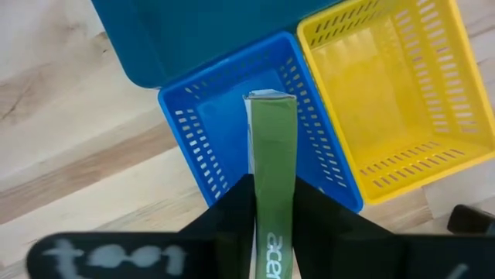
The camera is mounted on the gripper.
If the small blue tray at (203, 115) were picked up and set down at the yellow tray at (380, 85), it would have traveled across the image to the right.
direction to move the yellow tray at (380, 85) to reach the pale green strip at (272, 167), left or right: left
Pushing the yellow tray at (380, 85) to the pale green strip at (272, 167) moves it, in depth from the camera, closer
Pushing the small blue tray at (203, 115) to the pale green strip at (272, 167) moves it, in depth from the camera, closer
